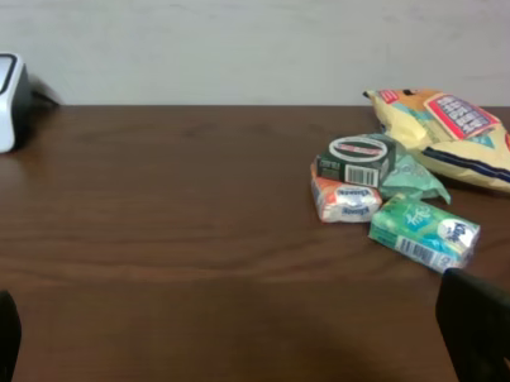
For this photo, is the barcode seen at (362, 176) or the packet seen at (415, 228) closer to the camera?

The packet

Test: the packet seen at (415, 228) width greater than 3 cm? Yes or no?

Yes

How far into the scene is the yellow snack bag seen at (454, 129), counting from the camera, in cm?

45.4 cm

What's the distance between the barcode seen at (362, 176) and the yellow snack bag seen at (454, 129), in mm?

153 mm

